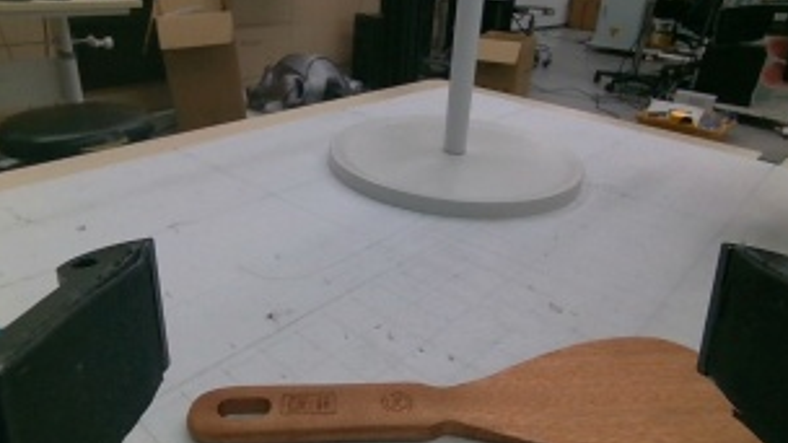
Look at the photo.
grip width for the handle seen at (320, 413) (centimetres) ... 2.2
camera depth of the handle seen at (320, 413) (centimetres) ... 21.2
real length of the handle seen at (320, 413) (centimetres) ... 9.5
